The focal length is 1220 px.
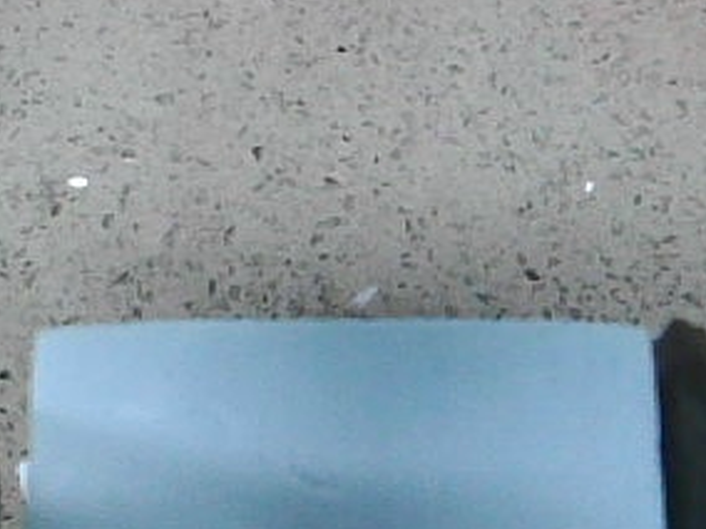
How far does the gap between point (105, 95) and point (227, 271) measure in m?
0.045

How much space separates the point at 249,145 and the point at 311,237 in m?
0.023

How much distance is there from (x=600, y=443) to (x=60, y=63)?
17.6cm

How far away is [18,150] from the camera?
9.58 inches

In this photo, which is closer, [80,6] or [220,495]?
[220,495]

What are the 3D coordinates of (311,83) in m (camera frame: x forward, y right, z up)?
(0.253, -0.009, 0.038)

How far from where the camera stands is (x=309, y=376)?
10.2cm

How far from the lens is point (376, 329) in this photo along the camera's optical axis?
103 mm

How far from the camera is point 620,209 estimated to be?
25.0 cm

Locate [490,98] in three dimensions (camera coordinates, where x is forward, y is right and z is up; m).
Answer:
(0.254, 0.029, 0.035)

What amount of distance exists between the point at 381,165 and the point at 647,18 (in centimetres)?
6.8

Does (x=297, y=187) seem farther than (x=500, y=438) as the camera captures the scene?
Yes

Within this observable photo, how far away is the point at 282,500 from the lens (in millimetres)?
100

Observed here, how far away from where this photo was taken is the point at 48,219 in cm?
24.0

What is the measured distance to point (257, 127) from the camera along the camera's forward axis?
0.816ft

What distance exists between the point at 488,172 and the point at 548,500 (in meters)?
0.153

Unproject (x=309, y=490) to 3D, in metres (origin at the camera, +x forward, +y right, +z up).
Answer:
(0.100, -0.004, -0.018)

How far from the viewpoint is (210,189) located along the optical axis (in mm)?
244

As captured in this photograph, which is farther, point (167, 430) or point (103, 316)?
point (103, 316)

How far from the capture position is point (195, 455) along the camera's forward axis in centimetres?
10.0

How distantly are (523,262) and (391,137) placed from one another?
3.7 centimetres
